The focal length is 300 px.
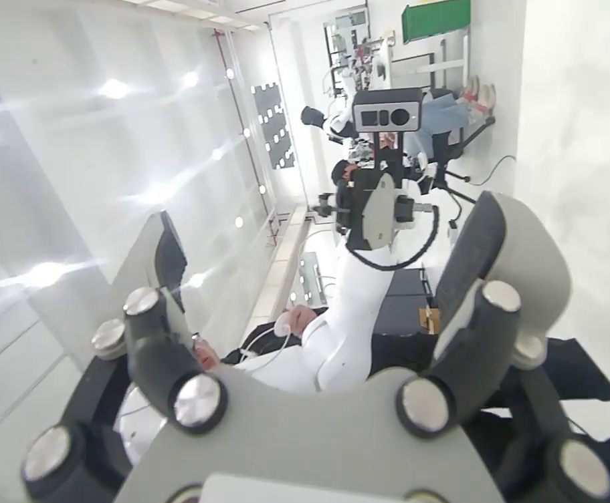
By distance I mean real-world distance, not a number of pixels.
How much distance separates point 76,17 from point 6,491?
19.689 ft

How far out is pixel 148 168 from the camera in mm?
5020

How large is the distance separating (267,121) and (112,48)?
3431 mm

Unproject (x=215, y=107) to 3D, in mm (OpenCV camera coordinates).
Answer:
(-2016, -3257, 6195)

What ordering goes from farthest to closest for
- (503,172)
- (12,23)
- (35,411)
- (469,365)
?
(35,411)
(12,23)
(503,172)
(469,365)

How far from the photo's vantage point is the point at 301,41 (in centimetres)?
576.5

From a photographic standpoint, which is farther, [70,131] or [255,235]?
[255,235]

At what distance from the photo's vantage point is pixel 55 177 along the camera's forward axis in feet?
12.966

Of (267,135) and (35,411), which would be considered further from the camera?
(267,135)

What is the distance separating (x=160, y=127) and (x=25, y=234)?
2491mm

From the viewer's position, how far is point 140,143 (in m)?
4.829

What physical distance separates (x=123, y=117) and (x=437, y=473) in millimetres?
5816

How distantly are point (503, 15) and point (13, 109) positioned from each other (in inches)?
204.15

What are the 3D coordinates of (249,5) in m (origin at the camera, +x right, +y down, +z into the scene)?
(-1.227, -5.423, 5.599)

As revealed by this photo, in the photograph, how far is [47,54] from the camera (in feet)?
11.981

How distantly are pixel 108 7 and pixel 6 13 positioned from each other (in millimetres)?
1392

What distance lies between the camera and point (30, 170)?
3.857 meters

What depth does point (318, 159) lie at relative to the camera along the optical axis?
22.787ft

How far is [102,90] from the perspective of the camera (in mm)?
4239

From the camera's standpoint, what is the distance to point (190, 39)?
5.490 meters

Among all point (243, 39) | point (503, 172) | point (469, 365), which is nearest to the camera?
point (469, 365)

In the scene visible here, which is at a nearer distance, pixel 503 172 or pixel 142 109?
pixel 503 172

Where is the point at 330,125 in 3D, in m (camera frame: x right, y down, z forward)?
(0.241, -1.176, 2.581)
